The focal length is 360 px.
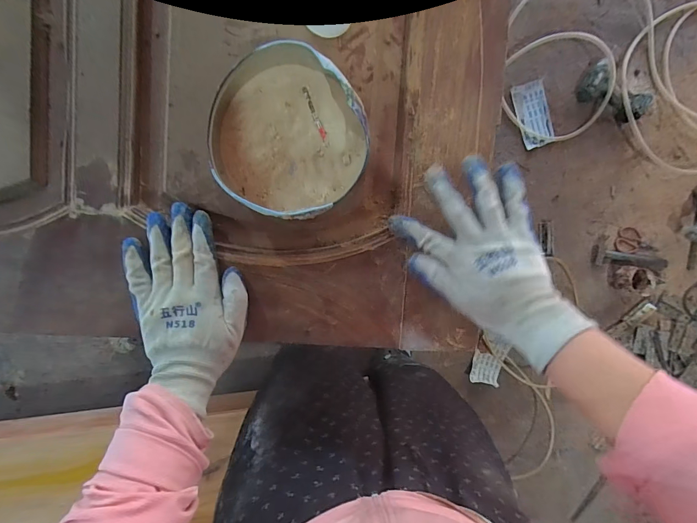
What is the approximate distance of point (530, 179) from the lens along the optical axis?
1195 millimetres

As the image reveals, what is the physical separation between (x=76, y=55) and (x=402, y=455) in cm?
56.6

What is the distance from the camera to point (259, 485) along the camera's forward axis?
16.39 inches

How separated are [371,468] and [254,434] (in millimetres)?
177

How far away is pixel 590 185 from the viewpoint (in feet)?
3.98

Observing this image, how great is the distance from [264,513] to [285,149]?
1.252 feet

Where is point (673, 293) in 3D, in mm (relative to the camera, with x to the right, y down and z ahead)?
(1138, 111, 1275)

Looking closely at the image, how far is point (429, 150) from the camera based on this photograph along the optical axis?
15.43 inches

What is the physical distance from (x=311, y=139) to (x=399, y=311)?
0.678 feet

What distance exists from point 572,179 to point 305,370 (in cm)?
111.2

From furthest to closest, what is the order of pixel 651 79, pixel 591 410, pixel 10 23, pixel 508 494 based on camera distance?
pixel 651 79 → pixel 508 494 → pixel 10 23 → pixel 591 410

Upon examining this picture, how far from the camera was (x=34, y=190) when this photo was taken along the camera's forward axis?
1.215 feet

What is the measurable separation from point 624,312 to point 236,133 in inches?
55.72

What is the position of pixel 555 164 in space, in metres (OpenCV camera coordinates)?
(0.681, -0.319, 1.197)

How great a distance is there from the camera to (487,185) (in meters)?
0.35

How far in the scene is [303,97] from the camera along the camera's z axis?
0.37 m

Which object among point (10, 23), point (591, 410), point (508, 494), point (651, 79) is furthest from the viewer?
point (651, 79)

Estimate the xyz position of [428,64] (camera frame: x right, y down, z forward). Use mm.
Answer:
(85, -208, 385)

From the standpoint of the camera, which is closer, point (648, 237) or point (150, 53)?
point (150, 53)

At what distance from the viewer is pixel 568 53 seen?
1164 mm

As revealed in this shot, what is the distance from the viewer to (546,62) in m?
1.15

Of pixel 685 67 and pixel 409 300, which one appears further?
pixel 685 67

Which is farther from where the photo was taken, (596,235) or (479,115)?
(596,235)
